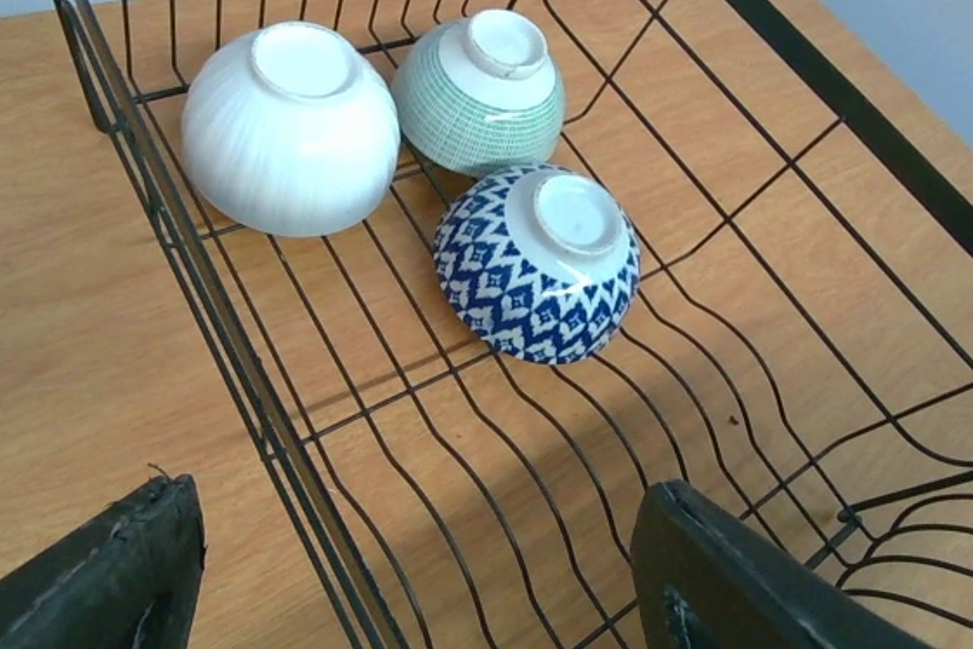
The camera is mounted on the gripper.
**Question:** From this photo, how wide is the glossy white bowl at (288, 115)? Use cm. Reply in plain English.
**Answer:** The span of the glossy white bowl at (288, 115) from edge to edge is 10.9 cm.

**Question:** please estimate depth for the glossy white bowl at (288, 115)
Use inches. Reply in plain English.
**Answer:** From the lens, the glossy white bowl at (288, 115) is about 12.5 in away.

